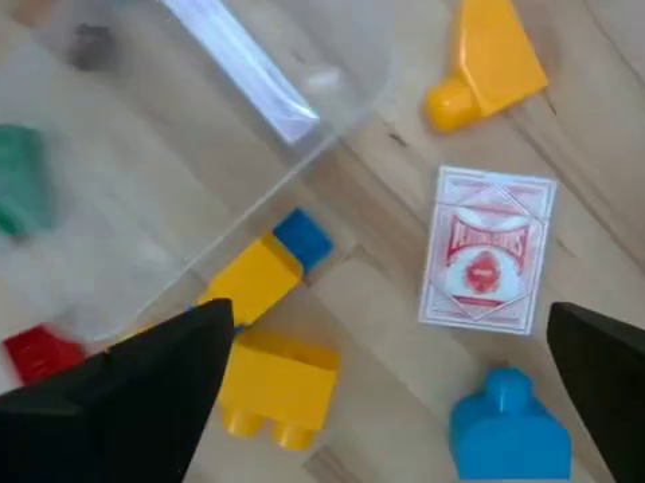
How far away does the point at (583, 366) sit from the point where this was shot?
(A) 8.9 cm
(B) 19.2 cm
A
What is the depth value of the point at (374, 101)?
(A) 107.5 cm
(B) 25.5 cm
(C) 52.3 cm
B
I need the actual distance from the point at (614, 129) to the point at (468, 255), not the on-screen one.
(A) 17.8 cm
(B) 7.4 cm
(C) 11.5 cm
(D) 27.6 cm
C
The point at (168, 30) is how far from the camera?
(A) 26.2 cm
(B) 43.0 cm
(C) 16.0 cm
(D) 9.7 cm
A
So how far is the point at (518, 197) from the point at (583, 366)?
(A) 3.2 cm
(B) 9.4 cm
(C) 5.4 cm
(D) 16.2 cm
D
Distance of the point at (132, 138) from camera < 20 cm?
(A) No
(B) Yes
A
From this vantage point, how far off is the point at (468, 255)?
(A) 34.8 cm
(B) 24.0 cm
B
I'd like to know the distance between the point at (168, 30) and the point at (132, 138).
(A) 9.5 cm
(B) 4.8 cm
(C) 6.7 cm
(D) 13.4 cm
C
